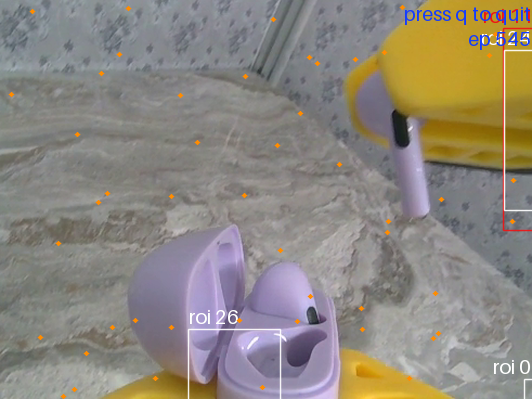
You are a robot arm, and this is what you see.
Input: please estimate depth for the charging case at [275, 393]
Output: 2.4 inches
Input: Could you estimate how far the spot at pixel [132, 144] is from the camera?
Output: 17.1 inches
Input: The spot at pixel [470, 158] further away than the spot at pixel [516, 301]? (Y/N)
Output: N
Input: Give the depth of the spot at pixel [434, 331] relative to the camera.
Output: 16.1 inches
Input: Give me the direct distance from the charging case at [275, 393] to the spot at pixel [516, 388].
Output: 17.3 inches
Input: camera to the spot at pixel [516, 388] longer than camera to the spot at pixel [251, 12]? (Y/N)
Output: N
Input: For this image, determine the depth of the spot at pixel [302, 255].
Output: 16.3 inches
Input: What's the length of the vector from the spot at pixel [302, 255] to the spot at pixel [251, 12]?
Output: 17.8 inches
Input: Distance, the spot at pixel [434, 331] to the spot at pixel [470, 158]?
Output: 13.3 inches
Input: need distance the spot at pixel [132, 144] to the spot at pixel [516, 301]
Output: 19.3 inches
